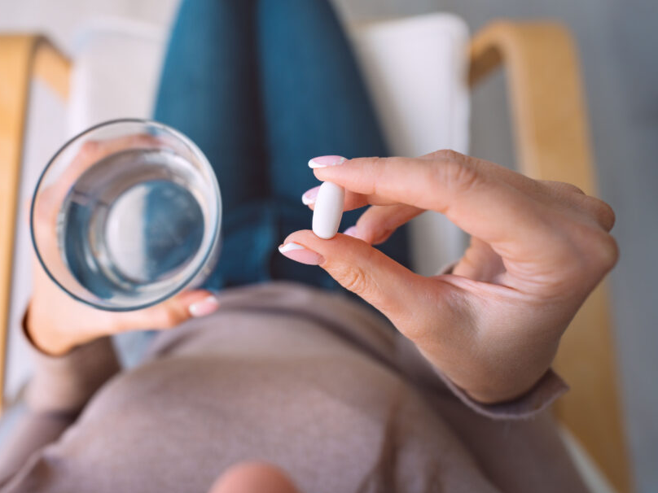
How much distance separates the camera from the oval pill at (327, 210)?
190 mm
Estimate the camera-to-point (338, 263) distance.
187 mm
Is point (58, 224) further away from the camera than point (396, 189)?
yes
